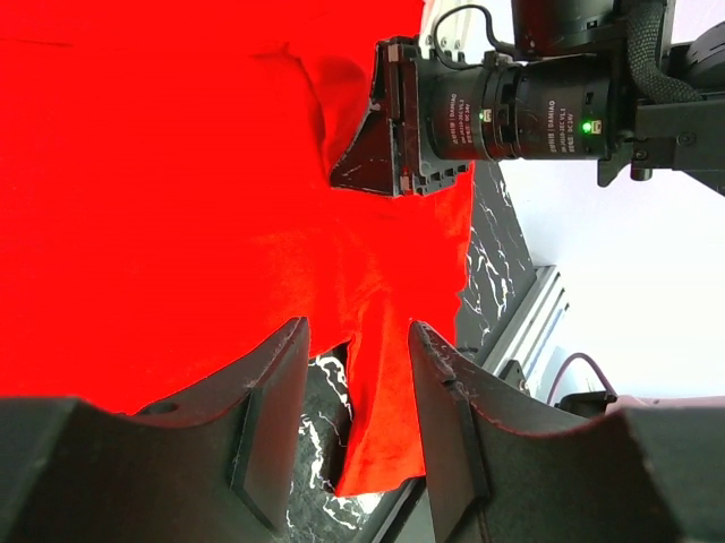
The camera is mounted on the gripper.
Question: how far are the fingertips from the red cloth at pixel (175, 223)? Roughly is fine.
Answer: Roughly 7 inches

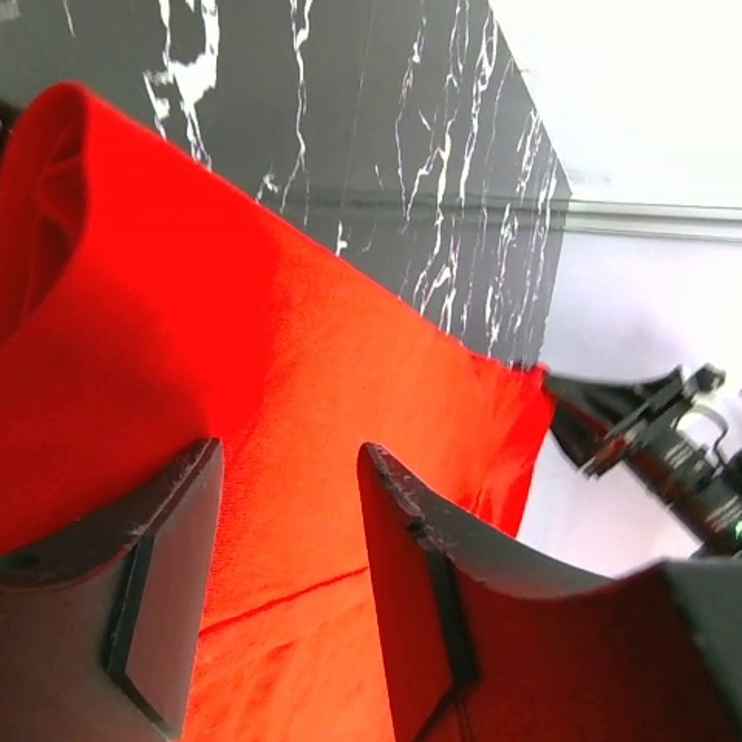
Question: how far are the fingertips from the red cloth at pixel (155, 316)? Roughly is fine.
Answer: Roughly 2 inches

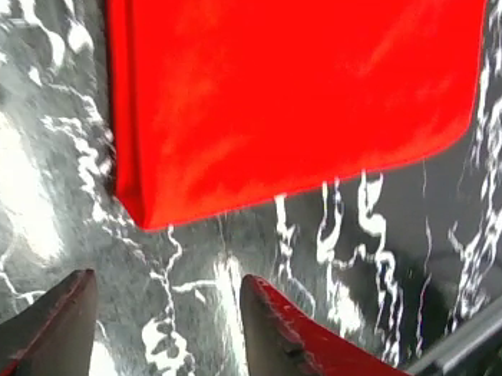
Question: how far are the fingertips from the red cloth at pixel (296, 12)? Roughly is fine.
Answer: Roughly 7 inches

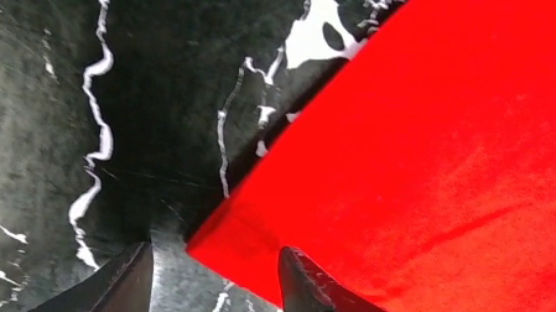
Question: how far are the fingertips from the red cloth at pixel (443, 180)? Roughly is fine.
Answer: Roughly 3 inches

